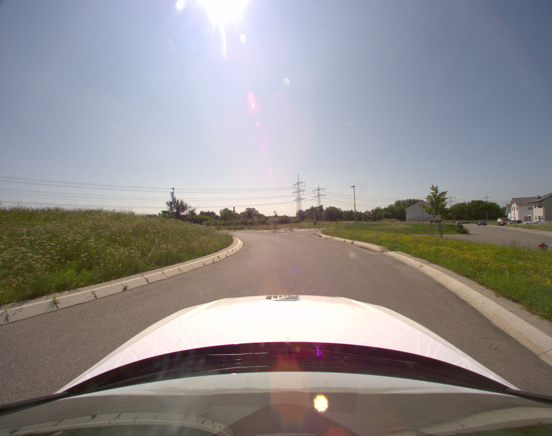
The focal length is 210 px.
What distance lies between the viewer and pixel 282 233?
71.4ft

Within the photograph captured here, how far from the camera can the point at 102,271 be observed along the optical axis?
5196 millimetres

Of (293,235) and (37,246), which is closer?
(37,246)

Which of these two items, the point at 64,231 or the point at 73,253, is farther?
the point at 64,231

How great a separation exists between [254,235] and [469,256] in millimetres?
16389

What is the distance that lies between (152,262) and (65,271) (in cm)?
183

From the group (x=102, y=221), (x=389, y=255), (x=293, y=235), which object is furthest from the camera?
(x=293, y=235)

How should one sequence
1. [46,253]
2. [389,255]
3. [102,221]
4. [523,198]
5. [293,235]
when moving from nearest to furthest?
[46,253] → [389,255] → [102,221] → [293,235] → [523,198]

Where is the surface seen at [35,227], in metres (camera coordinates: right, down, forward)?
(-8.20, 0.35, 6.94)

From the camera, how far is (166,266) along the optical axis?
6.41 metres

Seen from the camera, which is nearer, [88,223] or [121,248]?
[121,248]

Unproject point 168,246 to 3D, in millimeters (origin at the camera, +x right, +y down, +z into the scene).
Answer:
(-4213, 1120, 7836)

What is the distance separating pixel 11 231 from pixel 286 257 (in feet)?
28.3

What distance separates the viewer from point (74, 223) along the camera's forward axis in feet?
28.2

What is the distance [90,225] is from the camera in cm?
858

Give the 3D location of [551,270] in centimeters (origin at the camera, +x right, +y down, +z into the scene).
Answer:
(524, 103, 399)

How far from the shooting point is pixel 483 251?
6.38m

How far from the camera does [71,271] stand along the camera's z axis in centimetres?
515

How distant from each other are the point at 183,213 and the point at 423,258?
207ft

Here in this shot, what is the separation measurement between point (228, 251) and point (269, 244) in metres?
3.65

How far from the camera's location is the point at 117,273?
203 inches

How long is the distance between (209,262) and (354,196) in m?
28.5

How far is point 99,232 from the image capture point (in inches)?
309
